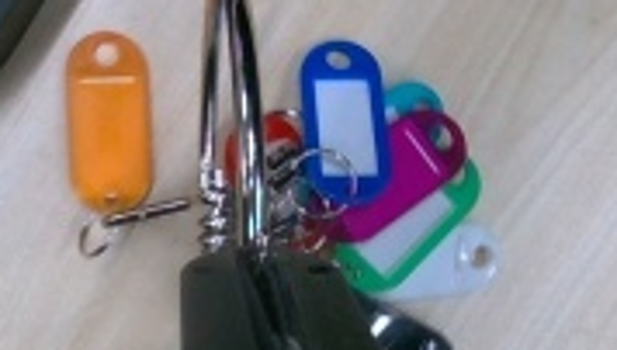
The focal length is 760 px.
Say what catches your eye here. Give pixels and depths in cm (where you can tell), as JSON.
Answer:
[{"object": "large metal ring", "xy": [244, 91]}, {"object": "orange tag", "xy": [112, 119], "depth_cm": 19.8}]

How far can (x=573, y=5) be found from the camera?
23.2cm

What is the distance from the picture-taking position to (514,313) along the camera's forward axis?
0.231 m

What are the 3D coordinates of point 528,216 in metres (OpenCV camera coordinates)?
(0.062, 0.013, 0.230)

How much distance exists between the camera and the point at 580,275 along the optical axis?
235 mm

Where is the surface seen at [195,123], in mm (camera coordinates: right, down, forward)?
(-31, -14, 207)

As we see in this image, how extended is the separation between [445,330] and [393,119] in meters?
0.065

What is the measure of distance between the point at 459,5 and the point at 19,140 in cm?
12.7

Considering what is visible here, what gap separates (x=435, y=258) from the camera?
223mm

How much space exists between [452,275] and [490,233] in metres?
0.016

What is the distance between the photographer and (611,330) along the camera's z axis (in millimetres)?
237

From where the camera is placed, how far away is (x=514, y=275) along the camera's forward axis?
0.230 m

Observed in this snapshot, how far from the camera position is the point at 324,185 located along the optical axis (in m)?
0.199

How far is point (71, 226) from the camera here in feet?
0.655
